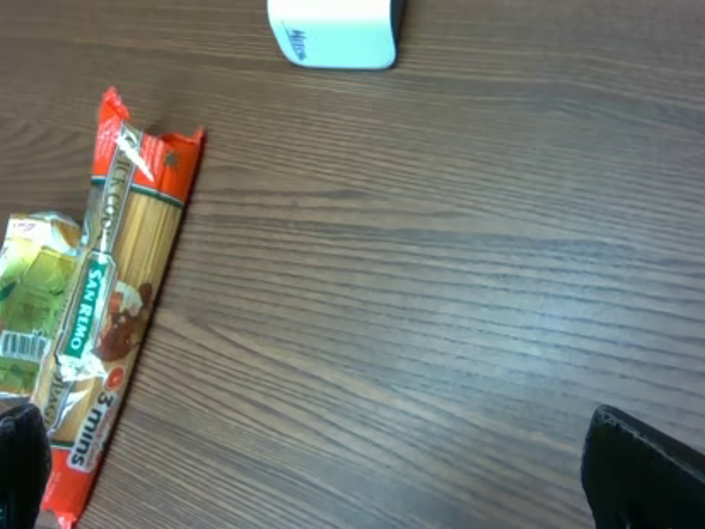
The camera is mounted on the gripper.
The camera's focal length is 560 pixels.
(1) Does the packet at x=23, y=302 have to move left or right to be centred horizontally in the picture? Format: JSON
Solution: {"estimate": "right"}
(2) gripper needs to line up with the barcode label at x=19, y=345 — move left or right? Format: JSON
Solution: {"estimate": "left"}
(3) The spot occupied by the barcode label at x=19, y=345 is where the spaghetti pack at x=96, y=302 needs to end up; what move in the camera's left/right, up/down and forward/back directions gets it there? Use inches. Count right and down and forward as positive. Format: JSON
Solution: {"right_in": -2.5, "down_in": 1.3, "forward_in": 0.7}
(4) gripper goes 5 in forward, fingertips past the packet? Format: JSON
Solution: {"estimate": false}
